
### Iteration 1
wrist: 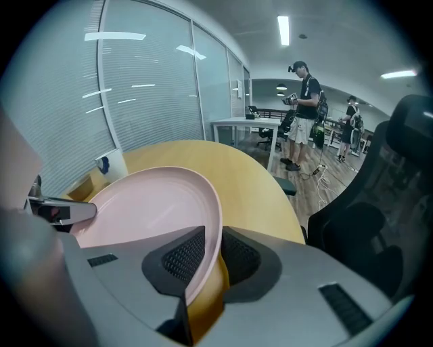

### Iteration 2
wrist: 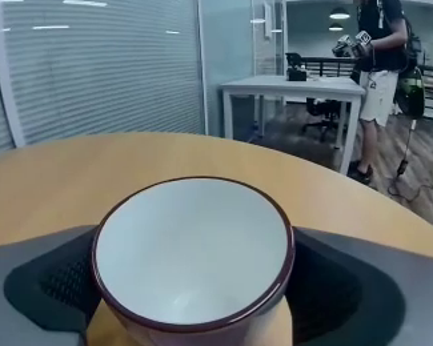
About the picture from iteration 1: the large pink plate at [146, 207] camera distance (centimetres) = 15.0
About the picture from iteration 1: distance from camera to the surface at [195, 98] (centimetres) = 110.6
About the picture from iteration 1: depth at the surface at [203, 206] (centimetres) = 13.7
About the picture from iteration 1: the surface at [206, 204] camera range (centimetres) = 13.7
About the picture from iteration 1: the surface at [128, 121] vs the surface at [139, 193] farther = surface at [128, 121]
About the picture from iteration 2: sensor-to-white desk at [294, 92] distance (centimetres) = 118.3
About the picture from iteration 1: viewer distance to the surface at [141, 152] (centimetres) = 49.8
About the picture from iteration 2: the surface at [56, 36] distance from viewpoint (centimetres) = 44.5
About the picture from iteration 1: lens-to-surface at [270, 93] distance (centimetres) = 303.8
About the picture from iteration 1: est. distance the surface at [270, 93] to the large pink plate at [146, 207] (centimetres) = 493.8
